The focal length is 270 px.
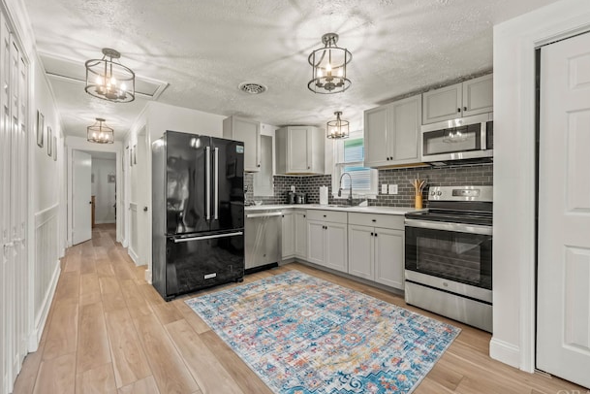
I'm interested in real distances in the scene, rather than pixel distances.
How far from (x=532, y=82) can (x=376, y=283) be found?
242 centimetres

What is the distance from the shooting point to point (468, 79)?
9.16 ft

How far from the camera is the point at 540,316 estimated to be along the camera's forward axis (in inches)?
68.5

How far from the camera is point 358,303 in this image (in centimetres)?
279

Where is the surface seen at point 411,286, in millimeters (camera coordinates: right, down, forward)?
(1166, 898, 2679)

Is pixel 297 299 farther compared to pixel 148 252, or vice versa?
pixel 148 252

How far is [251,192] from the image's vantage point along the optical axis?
4599 millimetres

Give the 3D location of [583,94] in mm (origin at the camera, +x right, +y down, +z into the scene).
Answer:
(1723, -609, 1578)

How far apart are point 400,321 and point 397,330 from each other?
17 centimetres

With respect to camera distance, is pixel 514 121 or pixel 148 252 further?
pixel 148 252

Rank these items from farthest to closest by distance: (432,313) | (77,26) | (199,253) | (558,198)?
(199,253) > (432,313) > (77,26) > (558,198)

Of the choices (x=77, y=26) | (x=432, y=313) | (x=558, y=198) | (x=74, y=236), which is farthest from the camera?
(x=74, y=236)

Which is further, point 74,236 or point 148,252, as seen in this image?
point 74,236

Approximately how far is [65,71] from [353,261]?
373 cm

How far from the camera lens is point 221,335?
87.1 inches

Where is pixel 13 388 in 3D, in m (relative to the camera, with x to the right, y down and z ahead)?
(-1.67, 1.14, 1.64)

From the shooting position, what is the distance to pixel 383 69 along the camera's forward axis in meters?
2.60

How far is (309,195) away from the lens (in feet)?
16.7

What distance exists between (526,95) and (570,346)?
160 cm

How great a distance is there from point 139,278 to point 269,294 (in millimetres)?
1932

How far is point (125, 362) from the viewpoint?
1889mm

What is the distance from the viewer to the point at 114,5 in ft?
5.69

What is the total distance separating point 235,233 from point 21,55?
2.38 meters
